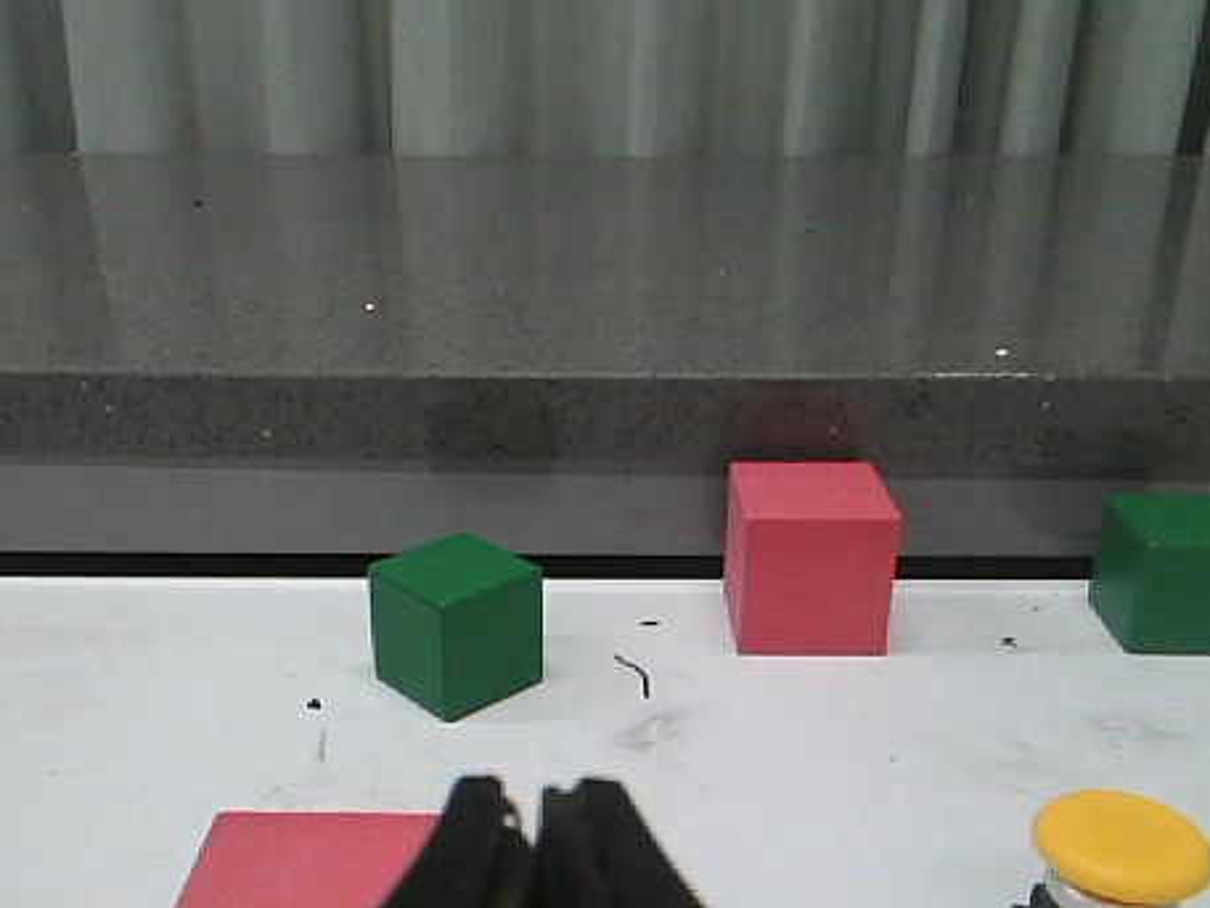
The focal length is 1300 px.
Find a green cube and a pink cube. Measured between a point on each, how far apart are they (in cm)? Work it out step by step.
Green cube: pixel (454, 607), depth: about 46.0 cm
Pink cube: pixel (811, 528), depth: about 49.4 cm
Difference in the image plane: about 13.7 cm
Depth difference = 49.4 - 46.0 = 3.4 cm
Distance = sqrt(difference in the image plane^2 + depth difference^2) = sqrt(13.7^2 + 3.4^2) = 14.1 cm
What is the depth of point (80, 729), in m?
0.476
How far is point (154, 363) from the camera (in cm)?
56.2
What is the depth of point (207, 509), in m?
0.583
